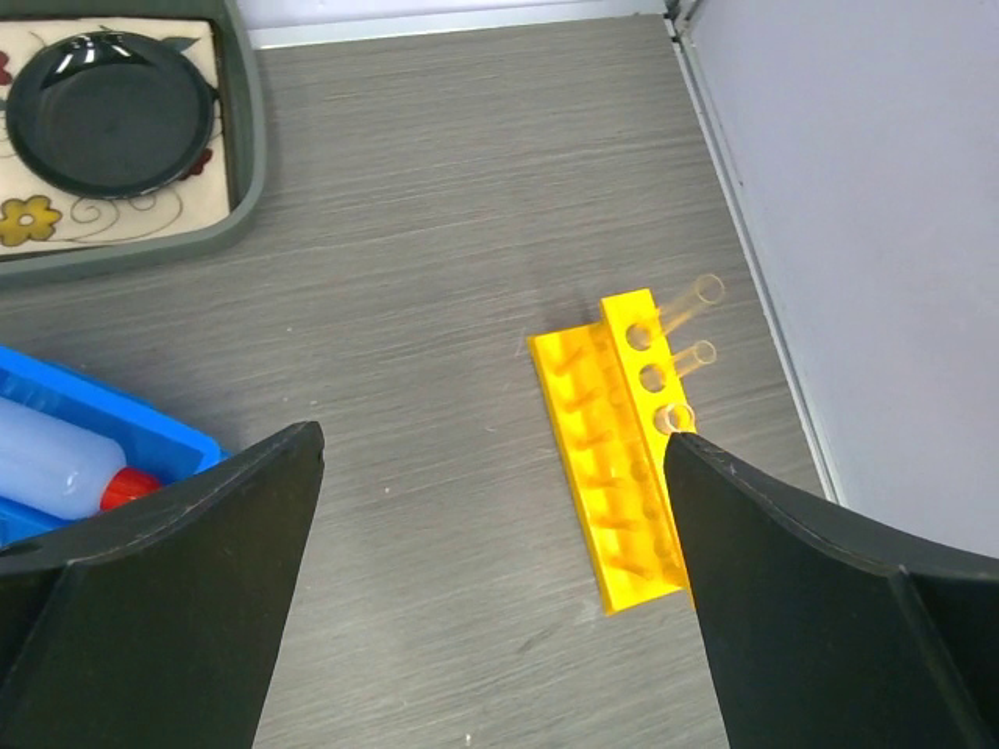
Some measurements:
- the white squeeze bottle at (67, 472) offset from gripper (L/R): left by 0.282 m
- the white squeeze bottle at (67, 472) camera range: 0.397 m
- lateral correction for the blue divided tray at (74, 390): left by 0.269 m
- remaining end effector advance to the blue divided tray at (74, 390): 0.155 m
